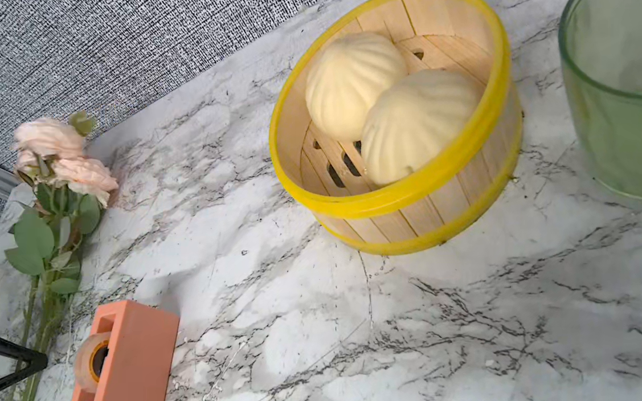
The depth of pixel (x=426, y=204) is 8.7 inches.
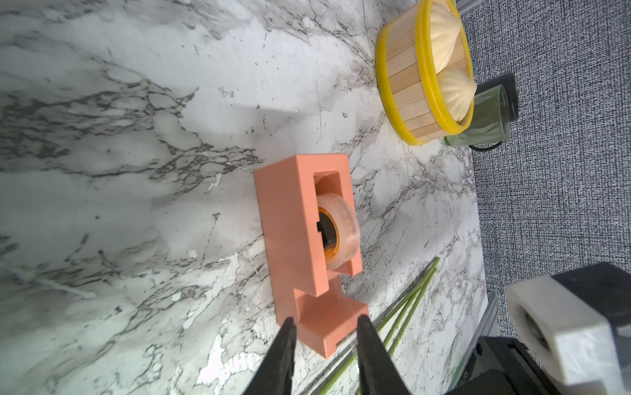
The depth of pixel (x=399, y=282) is 11.3 inches.
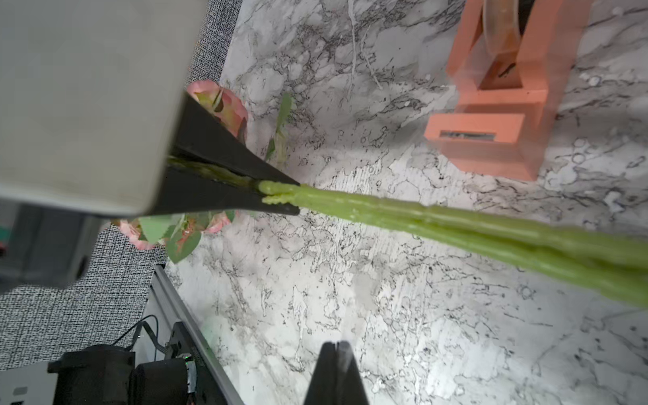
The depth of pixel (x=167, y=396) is 13.4 inches.
